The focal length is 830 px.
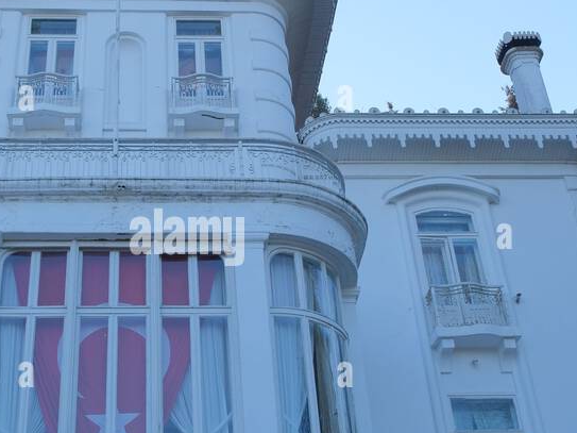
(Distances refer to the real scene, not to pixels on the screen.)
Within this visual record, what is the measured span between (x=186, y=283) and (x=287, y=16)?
30.3 feet

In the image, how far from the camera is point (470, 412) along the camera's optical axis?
52.2 ft

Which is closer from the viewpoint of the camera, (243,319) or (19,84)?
(243,319)

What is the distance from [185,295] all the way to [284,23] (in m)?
9.12

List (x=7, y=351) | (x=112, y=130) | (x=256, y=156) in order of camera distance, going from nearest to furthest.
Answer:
(x=7, y=351) → (x=256, y=156) → (x=112, y=130)

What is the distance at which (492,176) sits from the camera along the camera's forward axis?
61.8 feet

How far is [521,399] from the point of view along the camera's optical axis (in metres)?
16.0

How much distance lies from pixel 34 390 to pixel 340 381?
4.28 meters

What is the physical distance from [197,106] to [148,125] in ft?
3.37

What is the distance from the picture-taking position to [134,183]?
1195 cm

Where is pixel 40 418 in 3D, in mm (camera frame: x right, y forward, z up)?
(-3206, 10346, -2609)

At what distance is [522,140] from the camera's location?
1884 centimetres

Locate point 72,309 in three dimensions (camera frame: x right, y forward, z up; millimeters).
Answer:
(-2957, 11100, -1258)

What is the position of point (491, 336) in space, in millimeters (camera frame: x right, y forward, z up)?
(3790, 16216, -2295)

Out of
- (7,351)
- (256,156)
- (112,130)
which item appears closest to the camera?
(7,351)

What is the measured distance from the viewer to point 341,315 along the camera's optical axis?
12.9m

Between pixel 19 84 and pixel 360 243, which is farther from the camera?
pixel 19 84

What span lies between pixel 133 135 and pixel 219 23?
3.55 meters

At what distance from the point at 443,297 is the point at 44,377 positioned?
877cm

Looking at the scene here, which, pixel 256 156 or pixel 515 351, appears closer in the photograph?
pixel 256 156

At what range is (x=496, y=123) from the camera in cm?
1880

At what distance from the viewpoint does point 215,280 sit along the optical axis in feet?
38.9

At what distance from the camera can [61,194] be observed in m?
11.8
